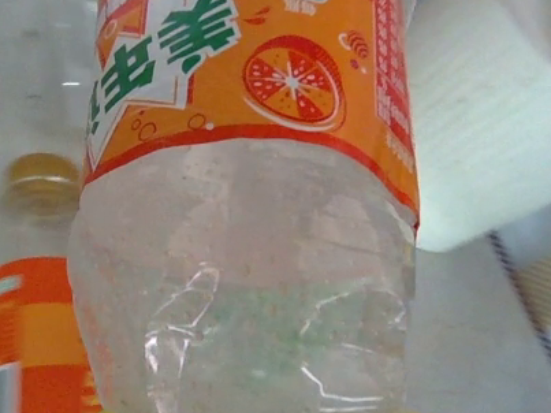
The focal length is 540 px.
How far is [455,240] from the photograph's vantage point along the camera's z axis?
554 mm

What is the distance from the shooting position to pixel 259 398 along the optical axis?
0.061 m

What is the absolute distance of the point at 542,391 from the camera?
0.582 metres

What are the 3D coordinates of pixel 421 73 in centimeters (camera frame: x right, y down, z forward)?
(12.5, -11.3, 47.3)

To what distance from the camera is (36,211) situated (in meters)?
0.299

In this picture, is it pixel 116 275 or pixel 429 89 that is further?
pixel 429 89

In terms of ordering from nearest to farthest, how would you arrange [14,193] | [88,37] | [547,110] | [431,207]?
[14,193] → [88,37] → [547,110] → [431,207]

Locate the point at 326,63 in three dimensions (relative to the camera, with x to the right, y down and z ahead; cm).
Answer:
(0.7, -2.0, 7.7)

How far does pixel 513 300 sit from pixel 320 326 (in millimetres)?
659

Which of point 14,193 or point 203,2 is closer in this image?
point 203,2

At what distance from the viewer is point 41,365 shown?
207 millimetres

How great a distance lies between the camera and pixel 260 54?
0.075 m

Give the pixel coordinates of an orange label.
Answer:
[220, 97]

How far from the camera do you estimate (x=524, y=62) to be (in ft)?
1.341

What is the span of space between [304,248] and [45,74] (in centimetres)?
34.9

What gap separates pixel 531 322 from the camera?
2.135 ft

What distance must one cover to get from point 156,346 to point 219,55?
0.135 feet

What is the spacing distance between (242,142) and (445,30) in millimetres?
435
